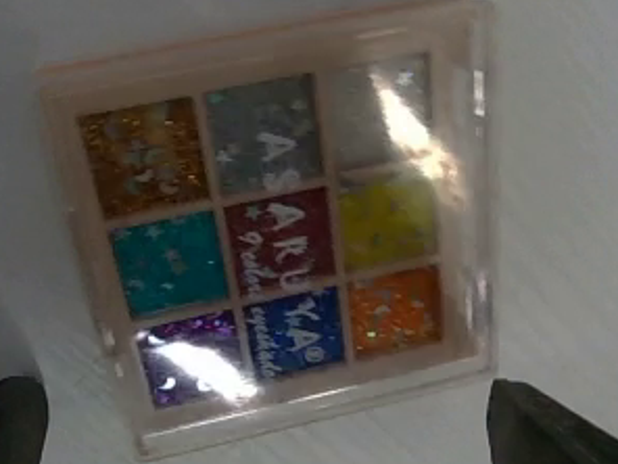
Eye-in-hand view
1. Depth reading at pixel (278, 364), in centimetres? Round it. Answer in a sentence.
The range from the camera to pixel (278, 364) is 15cm.
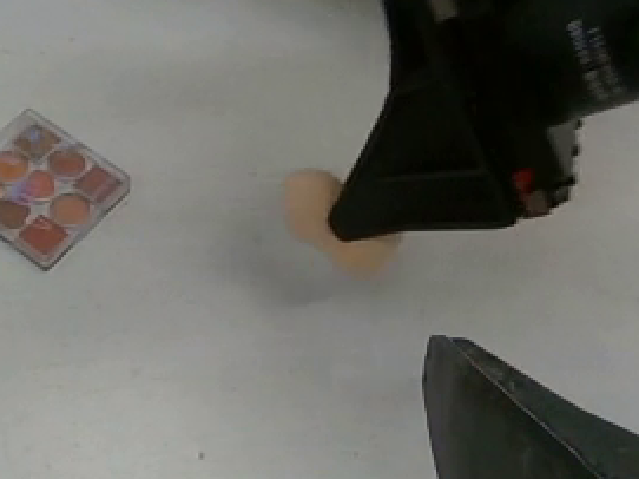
2. Depth reading at pixel (350, 423), in centimetres? Round it. Answer in a sentence.
The range from the camera to pixel (350, 423) is 42cm.
